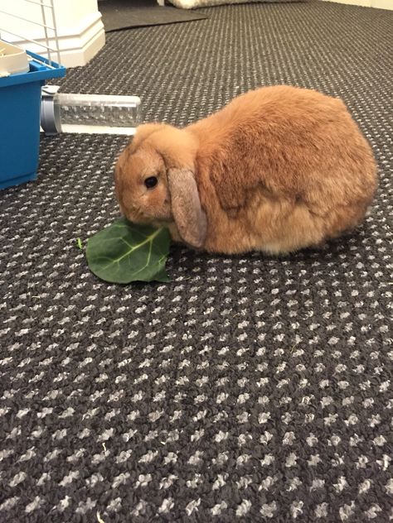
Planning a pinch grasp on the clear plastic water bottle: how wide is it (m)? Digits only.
0.06
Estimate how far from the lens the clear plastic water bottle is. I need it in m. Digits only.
1.21
